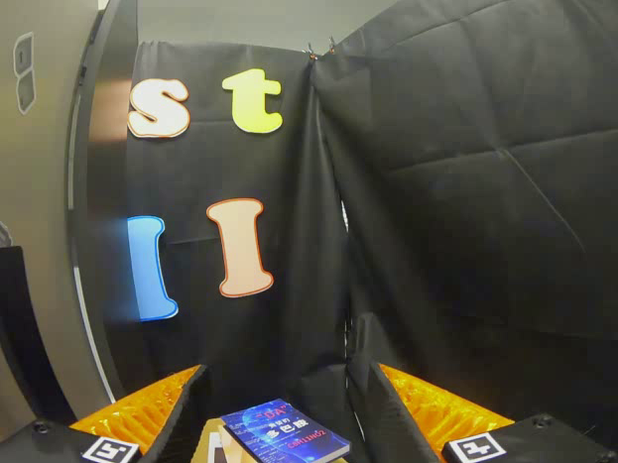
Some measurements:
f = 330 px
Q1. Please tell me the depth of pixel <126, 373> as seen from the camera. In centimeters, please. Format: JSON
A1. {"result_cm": 27.2}

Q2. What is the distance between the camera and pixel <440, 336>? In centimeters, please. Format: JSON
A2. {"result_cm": 63.0}

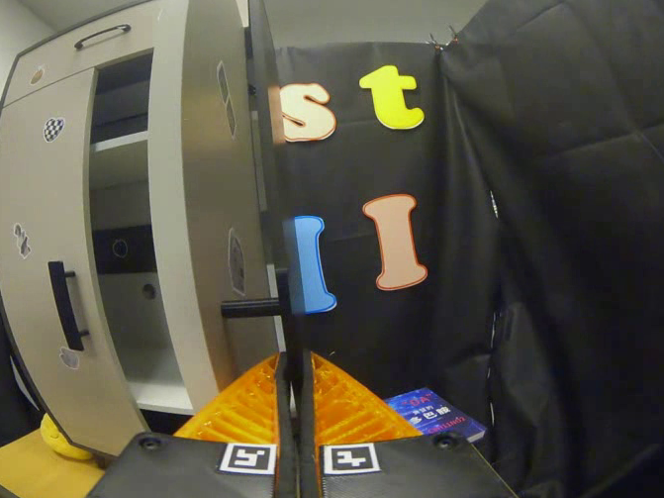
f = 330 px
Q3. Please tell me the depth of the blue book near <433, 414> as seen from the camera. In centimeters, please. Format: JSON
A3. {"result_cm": 56.1}

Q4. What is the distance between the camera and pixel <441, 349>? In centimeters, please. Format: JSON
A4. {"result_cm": 90.4}

